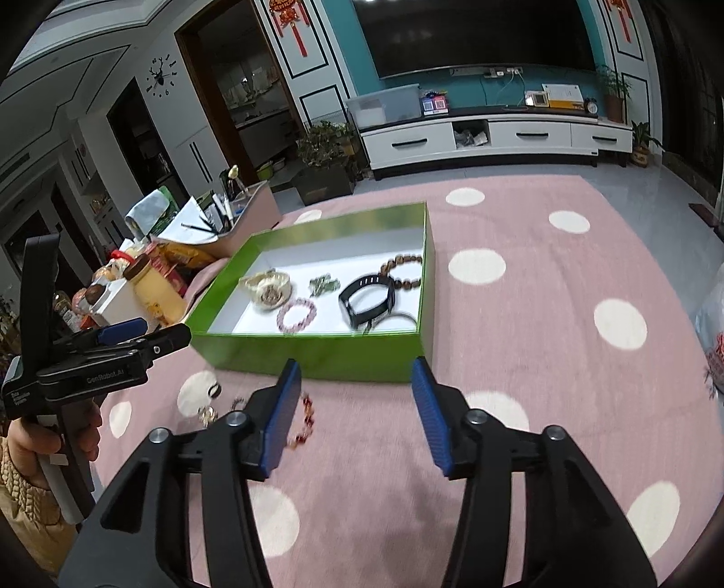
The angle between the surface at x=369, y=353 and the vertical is 0 degrees.
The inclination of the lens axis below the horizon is 40 degrees.
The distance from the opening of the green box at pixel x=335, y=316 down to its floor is 7.3 cm.
